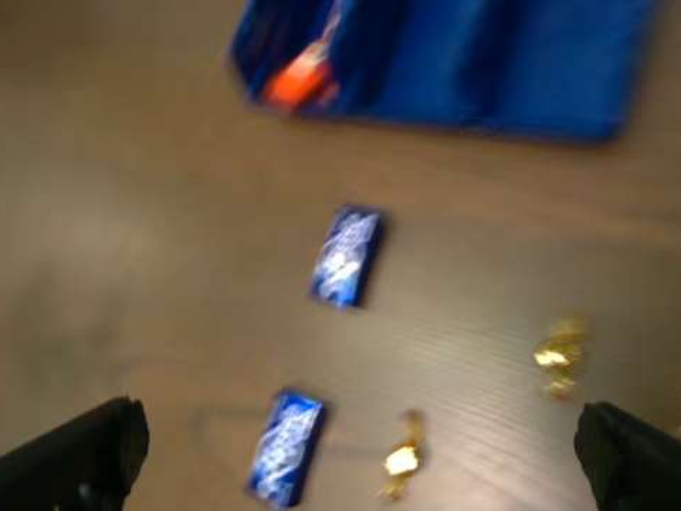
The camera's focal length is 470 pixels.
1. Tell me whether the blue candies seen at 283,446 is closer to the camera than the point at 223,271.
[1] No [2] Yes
2
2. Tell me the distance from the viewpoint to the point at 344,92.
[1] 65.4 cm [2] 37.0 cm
2
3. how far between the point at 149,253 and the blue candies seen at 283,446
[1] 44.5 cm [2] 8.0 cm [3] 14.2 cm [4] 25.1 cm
4
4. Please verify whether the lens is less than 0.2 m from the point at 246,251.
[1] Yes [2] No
2
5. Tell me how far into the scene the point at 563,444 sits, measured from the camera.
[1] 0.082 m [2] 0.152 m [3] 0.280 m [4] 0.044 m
3
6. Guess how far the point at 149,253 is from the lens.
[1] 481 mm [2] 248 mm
1
